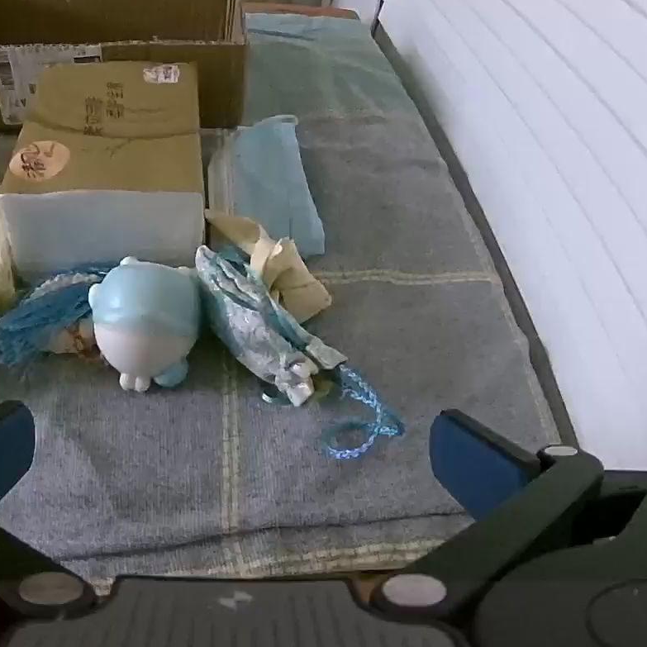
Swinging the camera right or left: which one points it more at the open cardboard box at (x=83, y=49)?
left

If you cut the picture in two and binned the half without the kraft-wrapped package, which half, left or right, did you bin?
right

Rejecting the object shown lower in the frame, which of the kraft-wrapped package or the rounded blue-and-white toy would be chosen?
the kraft-wrapped package

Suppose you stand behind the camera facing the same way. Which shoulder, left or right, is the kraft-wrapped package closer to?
left

